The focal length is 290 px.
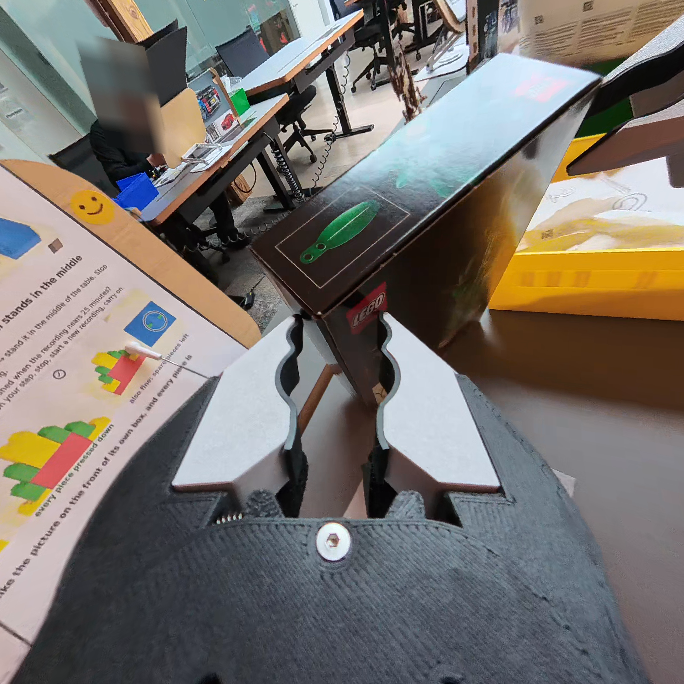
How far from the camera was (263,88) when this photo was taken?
180.6 centimetres

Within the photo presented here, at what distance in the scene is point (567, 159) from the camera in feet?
1.21

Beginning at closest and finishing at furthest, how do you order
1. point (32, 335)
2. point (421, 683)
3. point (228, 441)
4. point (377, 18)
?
point (421, 683) → point (228, 441) → point (32, 335) → point (377, 18)

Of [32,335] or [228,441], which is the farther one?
[32,335]

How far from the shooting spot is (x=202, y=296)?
26.4cm

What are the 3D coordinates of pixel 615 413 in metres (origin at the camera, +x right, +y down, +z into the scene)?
(0.259, 0.067, 0.271)

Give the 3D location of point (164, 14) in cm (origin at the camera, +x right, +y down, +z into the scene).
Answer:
(-196.6, -363.3, 318.3)

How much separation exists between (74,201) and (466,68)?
983 mm

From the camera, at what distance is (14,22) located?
2.39m

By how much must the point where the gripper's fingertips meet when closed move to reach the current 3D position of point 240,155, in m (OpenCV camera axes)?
(-0.583, -1.053, 1.493)

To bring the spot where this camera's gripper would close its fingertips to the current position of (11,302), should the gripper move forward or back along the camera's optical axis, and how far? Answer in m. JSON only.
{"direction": "forward", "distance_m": 0.033}

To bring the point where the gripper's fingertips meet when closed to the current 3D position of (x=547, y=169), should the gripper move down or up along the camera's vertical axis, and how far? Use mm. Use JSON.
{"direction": "up", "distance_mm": 86}

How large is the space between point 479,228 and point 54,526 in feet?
1.10

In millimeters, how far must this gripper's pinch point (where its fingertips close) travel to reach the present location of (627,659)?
133

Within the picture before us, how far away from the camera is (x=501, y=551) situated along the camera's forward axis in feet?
0.17

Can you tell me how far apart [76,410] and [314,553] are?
0.24 m

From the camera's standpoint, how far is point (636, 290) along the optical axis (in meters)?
0.28

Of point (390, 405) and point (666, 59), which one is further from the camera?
point (666, 59)

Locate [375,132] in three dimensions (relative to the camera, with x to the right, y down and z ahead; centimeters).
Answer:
(31.3, -196.8, 269.8)

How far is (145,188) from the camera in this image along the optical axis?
4.618 feet

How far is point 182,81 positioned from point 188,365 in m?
1.72

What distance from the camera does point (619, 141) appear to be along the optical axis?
146 mm

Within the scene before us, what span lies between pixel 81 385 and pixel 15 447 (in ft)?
0.16

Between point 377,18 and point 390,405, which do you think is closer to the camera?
point 390,405

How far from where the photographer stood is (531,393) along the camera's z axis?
0.31 meters

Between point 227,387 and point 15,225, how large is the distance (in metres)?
0.22

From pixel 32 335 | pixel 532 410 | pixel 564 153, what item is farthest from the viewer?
pixel 532 410
